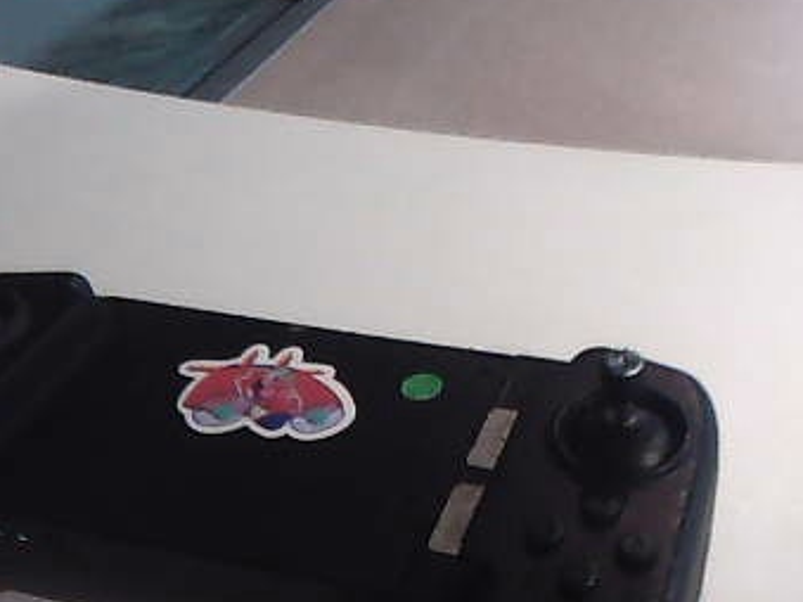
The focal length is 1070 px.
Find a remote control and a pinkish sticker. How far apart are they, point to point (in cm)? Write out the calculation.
Remote control: pixel (498, 513), depth ≈ 21.6 cm
Pinkish sticker: pixel (283, 394), depth ≈ 26.4 cm
Offset in the image plane ≈ 5.9 cm
Depth offset = 26.4 − 21.6 = 4.8 cm
Straight-line distance = √(offset in the image plane² + depth offset²) = √(5.9² + 4.8²) = 7.6 cm
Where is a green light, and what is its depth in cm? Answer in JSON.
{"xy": [420, 387], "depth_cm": 26.2}
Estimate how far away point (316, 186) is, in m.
0.392
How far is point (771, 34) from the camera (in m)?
2.042
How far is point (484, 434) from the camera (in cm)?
24.8
